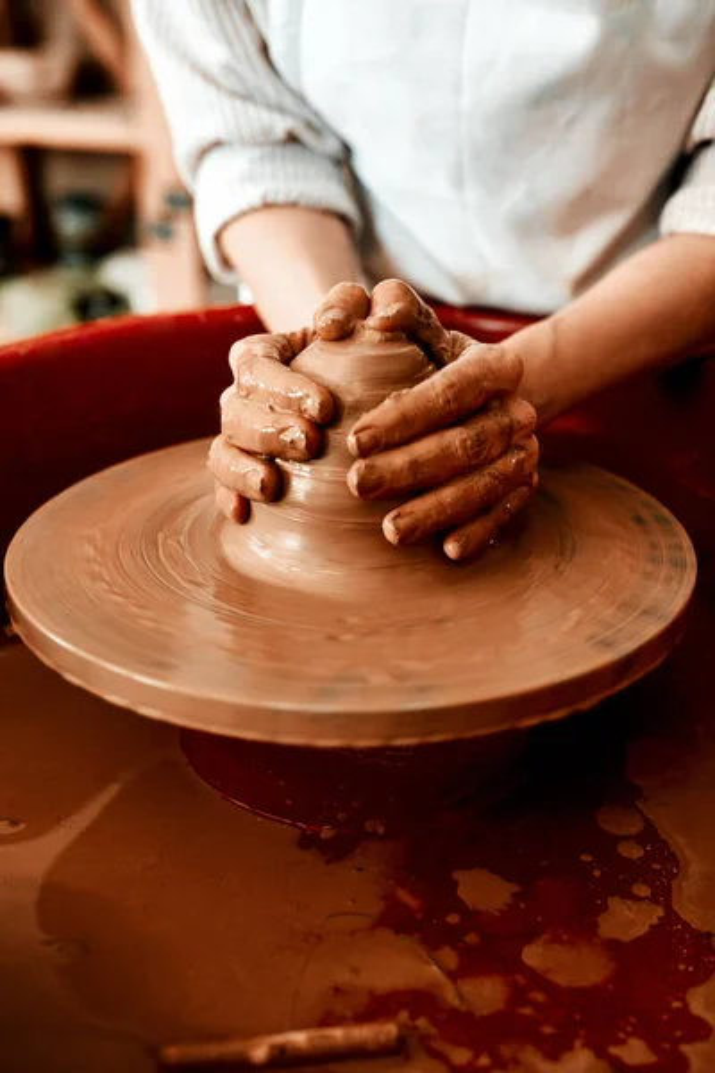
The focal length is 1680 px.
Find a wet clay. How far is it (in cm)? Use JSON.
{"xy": [324, 494], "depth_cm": 74.1}
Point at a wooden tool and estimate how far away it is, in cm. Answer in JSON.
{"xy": [288, 1047], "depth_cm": 65.5}
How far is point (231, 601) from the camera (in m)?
0.74
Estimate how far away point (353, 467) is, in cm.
71.4
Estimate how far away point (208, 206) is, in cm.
102.5
